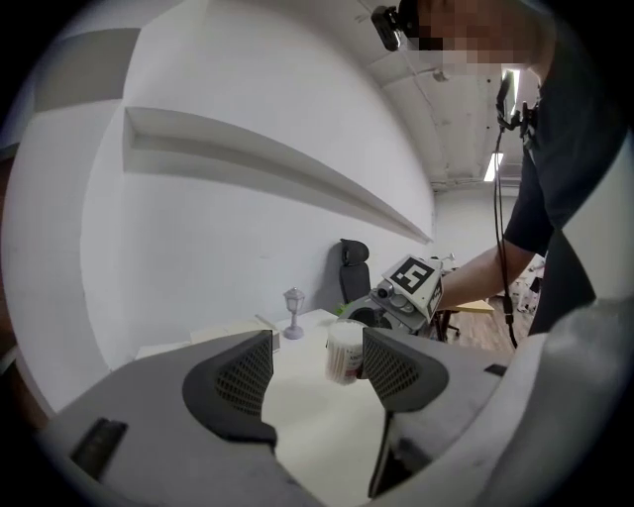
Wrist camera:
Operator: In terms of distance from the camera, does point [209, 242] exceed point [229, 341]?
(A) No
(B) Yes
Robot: (B) Yes
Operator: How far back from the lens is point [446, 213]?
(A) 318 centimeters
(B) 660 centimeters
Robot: (A) 318 centimeters
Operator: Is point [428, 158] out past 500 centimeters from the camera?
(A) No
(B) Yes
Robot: (A) No
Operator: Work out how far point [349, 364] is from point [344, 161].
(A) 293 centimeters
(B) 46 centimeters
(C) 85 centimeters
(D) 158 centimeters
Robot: (C) 85 centimeters
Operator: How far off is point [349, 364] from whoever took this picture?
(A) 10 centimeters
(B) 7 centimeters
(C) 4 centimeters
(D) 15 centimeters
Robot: (D) 15 centimeters
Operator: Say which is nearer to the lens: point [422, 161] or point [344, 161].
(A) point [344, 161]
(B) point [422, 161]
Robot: (A) point [344, 161]
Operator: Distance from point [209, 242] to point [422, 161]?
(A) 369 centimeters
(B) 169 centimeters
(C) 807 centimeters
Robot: (A) 369 centimeters
